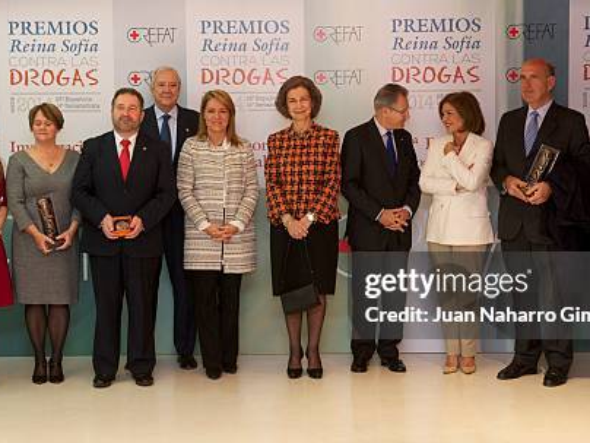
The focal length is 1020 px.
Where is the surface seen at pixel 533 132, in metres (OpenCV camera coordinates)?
(1.46, -0.55, 6.27)

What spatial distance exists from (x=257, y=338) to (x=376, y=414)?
1.90 meters

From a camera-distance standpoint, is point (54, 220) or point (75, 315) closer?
point (54, 220)

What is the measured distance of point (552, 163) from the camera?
5989 mm

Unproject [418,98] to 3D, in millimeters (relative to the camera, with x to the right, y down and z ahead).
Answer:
(857, -852, 7096)

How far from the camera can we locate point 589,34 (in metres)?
7.06

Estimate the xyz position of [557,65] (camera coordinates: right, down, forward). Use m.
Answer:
(1.82, -1.08, 7.11)

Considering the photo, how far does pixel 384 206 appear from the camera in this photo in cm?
637

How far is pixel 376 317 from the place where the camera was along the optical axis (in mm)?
6869

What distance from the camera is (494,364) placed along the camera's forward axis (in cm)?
680

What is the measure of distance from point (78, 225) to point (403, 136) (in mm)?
2123

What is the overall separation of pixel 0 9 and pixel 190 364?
9.18 ft

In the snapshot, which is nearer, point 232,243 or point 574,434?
point 574,434

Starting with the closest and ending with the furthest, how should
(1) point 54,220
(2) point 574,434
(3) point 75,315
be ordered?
(2) point 574,434
(1) point 54,220
(3) point 75,315

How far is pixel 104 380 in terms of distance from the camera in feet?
20.3

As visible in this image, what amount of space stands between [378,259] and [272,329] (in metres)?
1.14

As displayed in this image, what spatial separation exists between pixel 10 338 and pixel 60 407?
5.51ft

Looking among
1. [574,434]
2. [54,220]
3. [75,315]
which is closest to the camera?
[574,434]

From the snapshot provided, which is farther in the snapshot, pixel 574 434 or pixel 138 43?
pixel 138 43

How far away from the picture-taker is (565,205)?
6.14 metres

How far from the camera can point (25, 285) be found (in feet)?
20.2

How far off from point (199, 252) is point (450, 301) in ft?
5.35

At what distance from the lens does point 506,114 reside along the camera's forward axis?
21.0 ft
